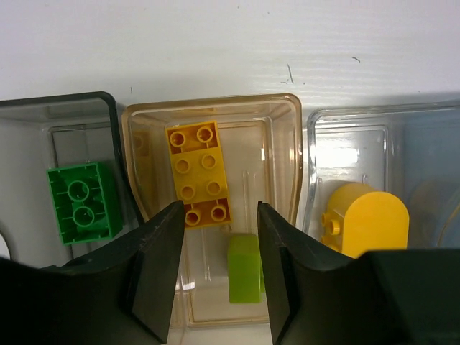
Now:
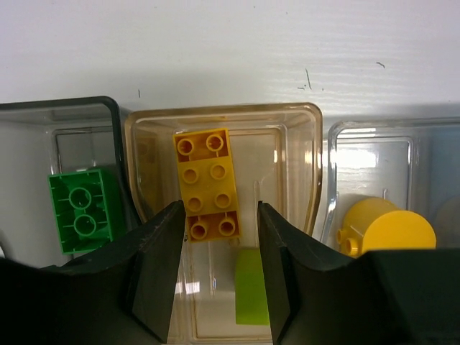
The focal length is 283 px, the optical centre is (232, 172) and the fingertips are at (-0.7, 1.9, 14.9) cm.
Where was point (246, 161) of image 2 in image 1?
[235, 151]
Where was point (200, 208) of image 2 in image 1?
[192, 196]
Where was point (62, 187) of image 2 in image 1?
[61, 181]
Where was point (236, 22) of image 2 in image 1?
[221, 22]
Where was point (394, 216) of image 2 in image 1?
[372, 198]
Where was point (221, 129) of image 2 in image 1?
[210, 122]
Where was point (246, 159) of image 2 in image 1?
[235, 149]
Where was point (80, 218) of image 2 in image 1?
[79, 210]
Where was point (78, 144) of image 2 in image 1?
[74, 140]
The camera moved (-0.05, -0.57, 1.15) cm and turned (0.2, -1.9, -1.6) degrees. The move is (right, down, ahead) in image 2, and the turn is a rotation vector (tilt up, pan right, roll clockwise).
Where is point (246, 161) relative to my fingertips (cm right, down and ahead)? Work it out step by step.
Match in image 1: (235, 151)
Lens distortion: small
Without the rotation = (235, 151) rotated by (-0.2, 1.9, 1.6) degrees = (245, 152)
Disparity in y = 152 - 161 = -9 px, too small to triangulate
Estimated depth ~ 17.9 cm
Right of the camera = (x - centre x) * depth / focal length = (246 - 232) * 17.9 / 283 = 0.9 cm
Down from the camera = (y - centre y) * depth / focal length = (161 - 172) * 17.9 / 283 = -0.7 cm
From the fingertips = (right, down, depth) - fingertips = (0.9, -0.7, 17.9) - (-0.7, 1.9, 14.9) = (1.6, -2.6, 3.0) cm
Would closing now pinch that exact spot? no
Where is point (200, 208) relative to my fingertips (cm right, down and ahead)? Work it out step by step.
Match in image 1: (192, 196)
Lens distortion: small
Without the rotation = (192, 196) rotated by (-0.2, 1.9, 1.6) degrees = (201, 196)
Disparity in y = 196 - 208 = -12 px
Pixels from centre = 196 - 172 = 24 px
Depth = (focal length * move down - pixels from centre * move ahead) / disparity = (283 * (-0.57) - 24 * 1.15) / (-12) = (-161.31 - 27.6) / (-12) = -188.91 / (-12) = 15.7 cm
Right of the camera = (x - centre x) * depth / focal length = (200 - 232) * 15.7 / 283 = -1.8 cm
Down from the camera = (y - centre y) * depth / focal length = (208 - 172) * 15.7 / 283 = 2.0 cm
From the fingertips = (right, down, depth) - fingertips = (-1.8, 2.0, 15.7) - (-0.7, 1.9, 14.9) = (-1.1, 0.1, 0.8) cm
Would closing now pinch that exact spot? yes
